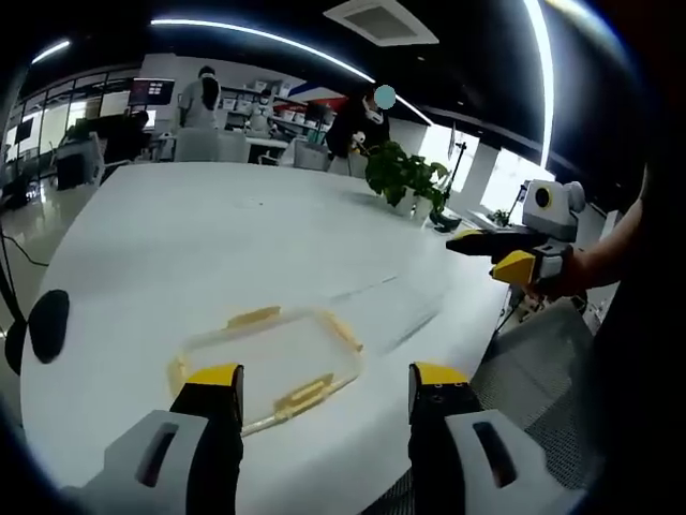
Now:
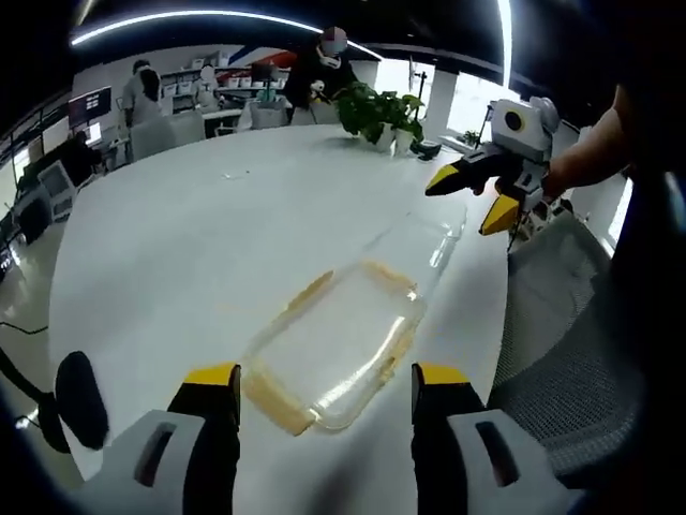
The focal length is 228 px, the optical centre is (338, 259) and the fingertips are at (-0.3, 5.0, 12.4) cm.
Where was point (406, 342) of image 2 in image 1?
[320, 396]
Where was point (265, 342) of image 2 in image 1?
[197, 346]
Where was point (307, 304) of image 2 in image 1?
[246, 329]
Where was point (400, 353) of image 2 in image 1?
[308, 403]
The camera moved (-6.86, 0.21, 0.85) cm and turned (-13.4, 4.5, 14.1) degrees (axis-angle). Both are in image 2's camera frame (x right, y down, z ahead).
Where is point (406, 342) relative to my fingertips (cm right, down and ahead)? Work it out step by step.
Same point in image 1: (320, 396)
Lens distortion: large, but it mostly cancels out here
With the camera's turn undone = (320, 396) rotated by (13.4, -4.5, -14.1) degrees = (329, 334)
Parallax in x = 329 − 406 = -77 px
Pixels from centre = 329 − 338 = -9 px
Depth = (focal length × move right − pixels from centre × move ahead) ÷ parallax = (228 × (-6.86) − (-9) × 0.85) ÷ (-77) = (-1564.08 − (-7.65)) ÷ (-77) = -1556.43 ÷ (-77) = 20.2 cm
Right of the camera ≈ 6.6 cm
Down from the camera ≈ 8.0 cm
Offset = (right, down, depth) − fingertips = (6.6, 8.0, 20.2) − (-0.3, 5.0, 12.4) = (6.9, 3.0, 7.8) cm
Between the fingers? no
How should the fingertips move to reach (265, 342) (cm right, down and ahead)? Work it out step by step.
Same point in image 1: (197, 346)
Lens distortion: too large to triangulate
Depth by eye ≈ 18.6 cm
Right of the camera ≈ -6.5 cm
Down from the camera ≈ 7.4 cm
Offset = (right, down, depth) − fingertips = (-6.5, 7.4, 18.6) − (-0.3, 5.0, 12.4) = (-6.2, 2.4, 6.2) cm
Between the fingers? no
